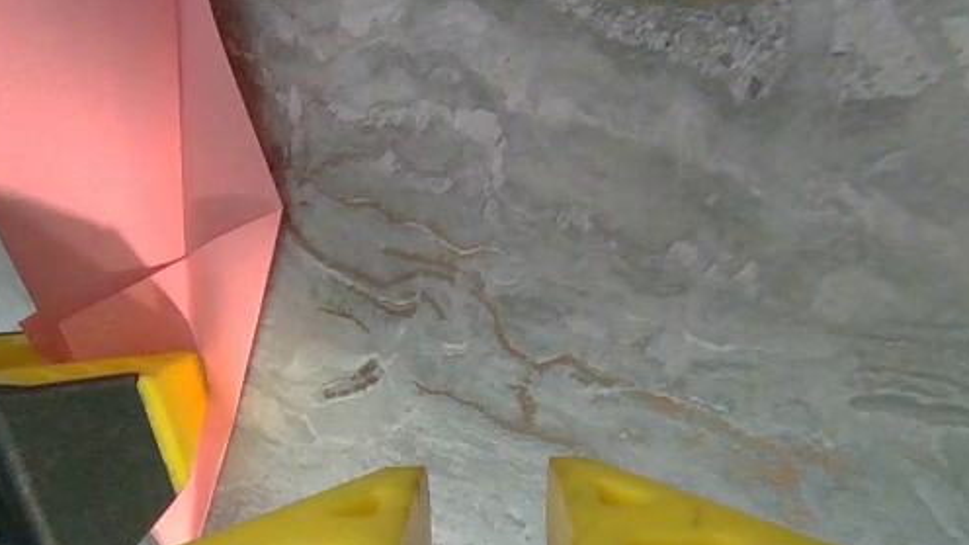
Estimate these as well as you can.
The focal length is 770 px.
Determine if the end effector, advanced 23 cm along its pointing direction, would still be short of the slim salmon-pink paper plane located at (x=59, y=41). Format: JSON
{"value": false}
